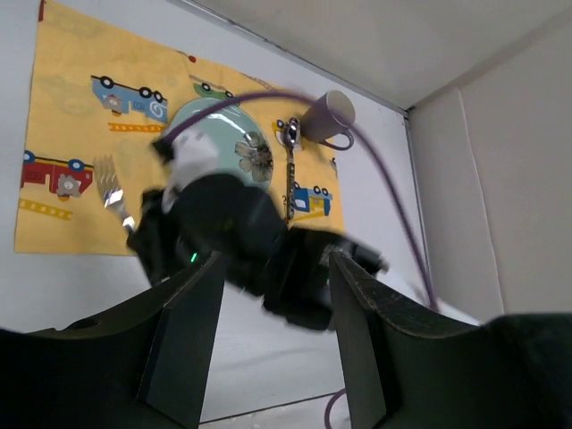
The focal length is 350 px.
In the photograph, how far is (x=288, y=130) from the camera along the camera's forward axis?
27.72 inches

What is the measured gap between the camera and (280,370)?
581 mm

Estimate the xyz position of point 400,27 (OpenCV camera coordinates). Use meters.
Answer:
(0.247, -0.423, 0.762)

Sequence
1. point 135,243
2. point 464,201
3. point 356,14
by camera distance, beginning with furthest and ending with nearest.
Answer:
point 464,201
point 356,14
point 135,243

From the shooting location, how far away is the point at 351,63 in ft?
2.823

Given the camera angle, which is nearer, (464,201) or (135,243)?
(135,243)

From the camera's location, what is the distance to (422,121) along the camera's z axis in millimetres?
1048

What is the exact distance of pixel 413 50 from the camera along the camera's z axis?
83.5 cm

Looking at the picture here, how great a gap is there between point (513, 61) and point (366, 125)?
0.388 metres

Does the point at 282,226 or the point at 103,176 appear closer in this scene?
the point at 282,226

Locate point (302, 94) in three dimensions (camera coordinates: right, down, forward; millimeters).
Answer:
(32, -281, 782)

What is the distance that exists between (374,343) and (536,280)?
0.877 metres

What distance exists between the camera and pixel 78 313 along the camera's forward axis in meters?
0.428

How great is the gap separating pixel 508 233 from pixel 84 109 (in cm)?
89.8

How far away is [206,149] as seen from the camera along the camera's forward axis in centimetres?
33.6

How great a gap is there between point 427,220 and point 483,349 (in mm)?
1018

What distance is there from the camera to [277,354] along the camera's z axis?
0.586 metres

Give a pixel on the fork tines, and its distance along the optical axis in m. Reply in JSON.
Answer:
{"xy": [111, 183], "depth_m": 0.488}
